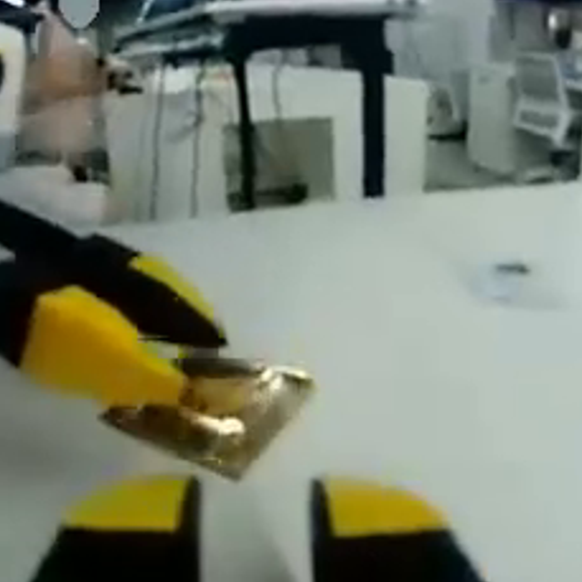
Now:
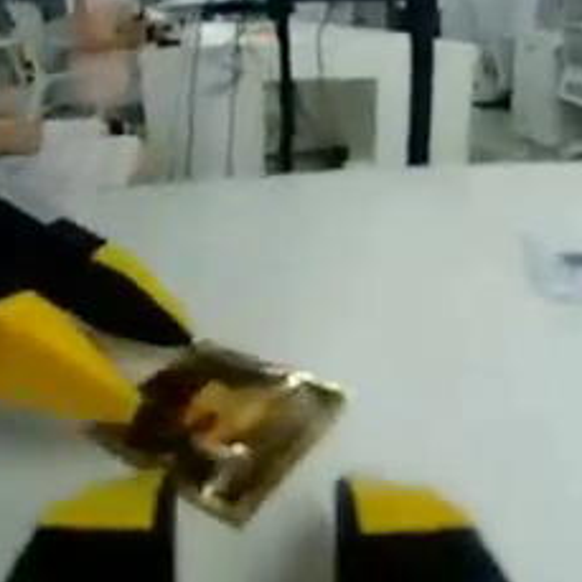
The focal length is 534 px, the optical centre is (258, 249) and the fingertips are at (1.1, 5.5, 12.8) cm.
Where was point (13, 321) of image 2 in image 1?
[66, 309]
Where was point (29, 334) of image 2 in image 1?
[82, 320]
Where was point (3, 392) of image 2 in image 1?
[53, 382]
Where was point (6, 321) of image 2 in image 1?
[58, 309]
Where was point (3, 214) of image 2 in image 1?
[41, 229]
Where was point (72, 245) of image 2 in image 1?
[109, 254]
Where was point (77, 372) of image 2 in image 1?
[127, 358]
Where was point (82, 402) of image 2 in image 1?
[130, 387]
